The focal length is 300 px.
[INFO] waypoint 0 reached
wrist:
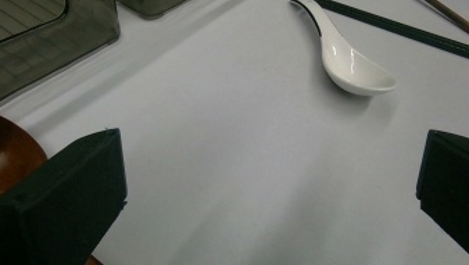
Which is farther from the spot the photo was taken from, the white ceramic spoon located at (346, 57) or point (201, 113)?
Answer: the white ceramic spoon located at (346, 57)
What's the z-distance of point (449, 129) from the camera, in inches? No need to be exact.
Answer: 8 inches
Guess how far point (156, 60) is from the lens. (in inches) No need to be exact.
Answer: 8 inches
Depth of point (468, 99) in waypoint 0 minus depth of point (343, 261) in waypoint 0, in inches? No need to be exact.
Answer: 3 inches
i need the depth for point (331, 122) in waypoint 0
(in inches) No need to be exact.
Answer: 7 inches
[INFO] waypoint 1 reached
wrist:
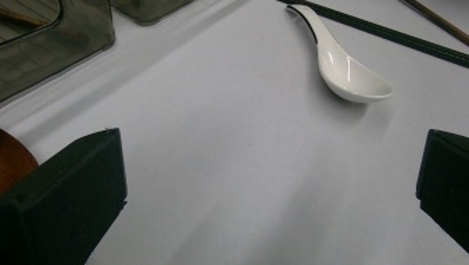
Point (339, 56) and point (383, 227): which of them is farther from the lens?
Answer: point (339, 56)
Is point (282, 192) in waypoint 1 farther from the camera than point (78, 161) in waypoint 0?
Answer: yes
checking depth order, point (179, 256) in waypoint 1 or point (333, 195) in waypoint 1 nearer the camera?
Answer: point (179, 256) in waypoint 1
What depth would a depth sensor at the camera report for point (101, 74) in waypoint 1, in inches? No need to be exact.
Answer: 7 inches
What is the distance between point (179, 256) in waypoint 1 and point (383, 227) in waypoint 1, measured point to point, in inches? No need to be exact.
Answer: 4 inches
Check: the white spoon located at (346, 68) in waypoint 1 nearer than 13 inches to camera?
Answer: yes
